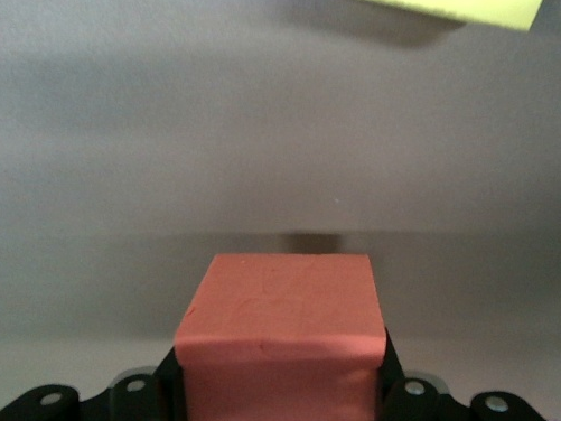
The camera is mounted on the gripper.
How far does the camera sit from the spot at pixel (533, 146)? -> The scene depth at the spot at pixel (533, 146) is 176 mm.
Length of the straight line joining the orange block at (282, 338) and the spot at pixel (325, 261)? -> A string stretched from the orange block at (282, 338) to the spot at pixel (325, 261) would measure 53 mm.
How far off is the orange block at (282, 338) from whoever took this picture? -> The scene depth at the orange block at (282, 338) is 123 mm.
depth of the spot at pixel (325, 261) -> The scene depth at the spot at pixel (325, 261) is 170 mm.
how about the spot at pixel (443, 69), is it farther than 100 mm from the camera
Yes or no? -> Yes
